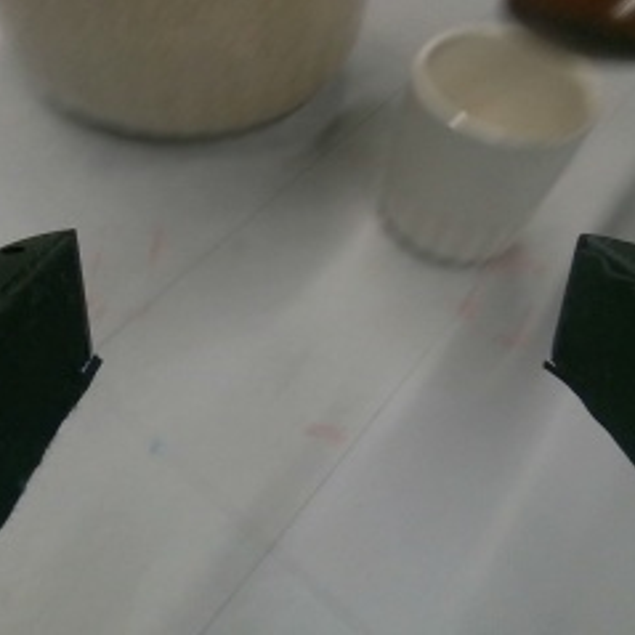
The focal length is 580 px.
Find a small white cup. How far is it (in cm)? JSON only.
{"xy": [500, 99], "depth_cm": 22.4}
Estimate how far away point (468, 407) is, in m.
0.20
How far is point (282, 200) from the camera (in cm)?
25.0
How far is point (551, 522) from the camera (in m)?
0.18
